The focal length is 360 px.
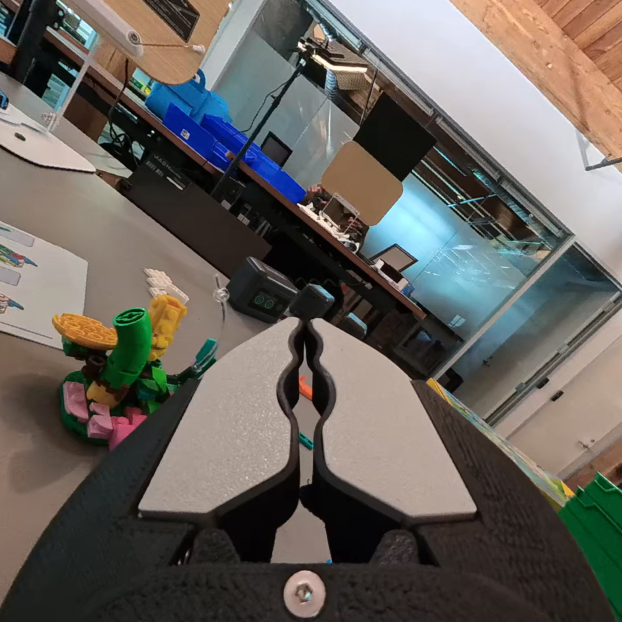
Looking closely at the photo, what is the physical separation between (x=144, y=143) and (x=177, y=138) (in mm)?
220

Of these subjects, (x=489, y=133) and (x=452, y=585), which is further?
(x=489, y=133)

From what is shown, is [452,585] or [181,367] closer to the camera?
[452,585]

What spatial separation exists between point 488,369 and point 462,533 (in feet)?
18.028

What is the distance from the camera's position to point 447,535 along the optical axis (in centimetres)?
5.8

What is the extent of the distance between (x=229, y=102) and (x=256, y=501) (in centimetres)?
437.3

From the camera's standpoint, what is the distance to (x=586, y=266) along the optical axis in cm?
402.5

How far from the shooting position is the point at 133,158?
2.249 meters

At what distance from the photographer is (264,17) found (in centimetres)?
368.4

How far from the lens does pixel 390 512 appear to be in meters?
0.061

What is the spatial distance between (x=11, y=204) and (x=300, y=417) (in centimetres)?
29.3

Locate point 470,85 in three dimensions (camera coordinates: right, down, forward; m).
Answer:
(1.483, -2.075, 3.613)

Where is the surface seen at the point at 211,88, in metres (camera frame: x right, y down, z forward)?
(-0.975, -2.117, 3.715)

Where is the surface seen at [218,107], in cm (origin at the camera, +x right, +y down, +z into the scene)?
(-51.9, -111.7, 212.9)

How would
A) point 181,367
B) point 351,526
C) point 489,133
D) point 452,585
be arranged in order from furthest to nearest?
point 489,133 > point 181,367 > point 351,526 > point 452,585

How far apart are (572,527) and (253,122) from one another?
4.116 meters

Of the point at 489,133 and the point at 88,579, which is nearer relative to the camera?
the point at 88,579

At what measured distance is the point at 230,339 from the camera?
1.183 ft

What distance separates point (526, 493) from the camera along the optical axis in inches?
2.54

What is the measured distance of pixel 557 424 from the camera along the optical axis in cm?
423.2

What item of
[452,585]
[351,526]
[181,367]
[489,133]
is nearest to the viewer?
[452,585]

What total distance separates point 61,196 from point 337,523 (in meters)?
0.425

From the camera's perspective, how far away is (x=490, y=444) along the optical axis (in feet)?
0.248
